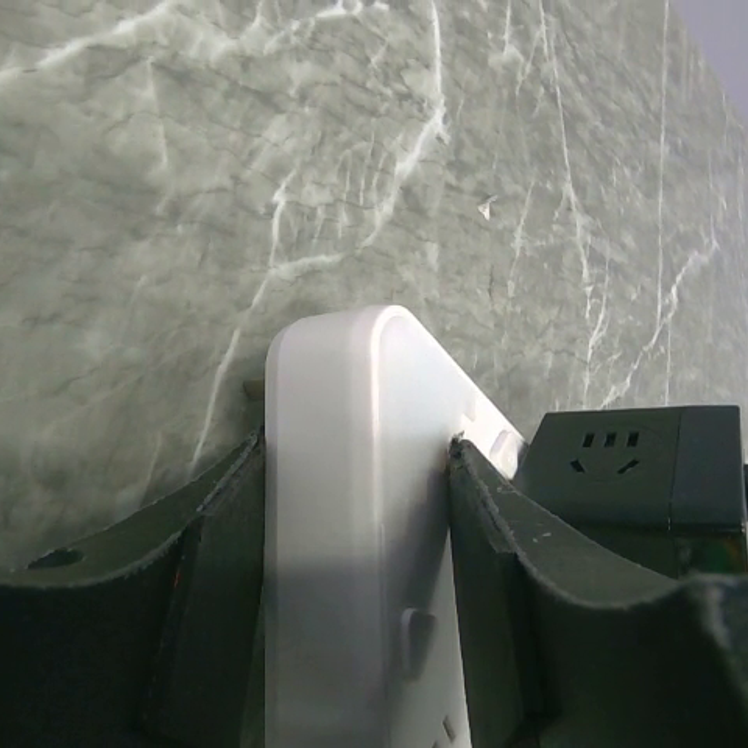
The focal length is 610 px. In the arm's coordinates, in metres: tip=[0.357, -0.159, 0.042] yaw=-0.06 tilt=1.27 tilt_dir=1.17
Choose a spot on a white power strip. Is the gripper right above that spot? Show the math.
White power strip: at (366, 398)
Where the gripper would land: (363, 450)
Error right in the image ≈ -0.019 m
Error up in the image ≈ 0.007 m
Image right, in the arm's axes = (cos(yaw), sin(yaw)) = (cos(-0.06), sin(-0.06)) = (0.998, -0.060)
Image up, in the arm's axes = (-sin(yaw), cos(yaw)) = (0.060, 0.998)
Move = error right × image right + error up × image up = -0.019 × (0.998, -0.060) + 0.007 × (0.060, 0.998) = (-0.019, 0.008) m
Target = tip + move = (0.357, -0.159) + (-0.019, 0.008) = (0.338, -0.151) m
Length of the move = √((-0.019)² + 0.008²) = 0.021 m
Lined up (within 0.02 m)? 0.021 ≥ 0.02, so no
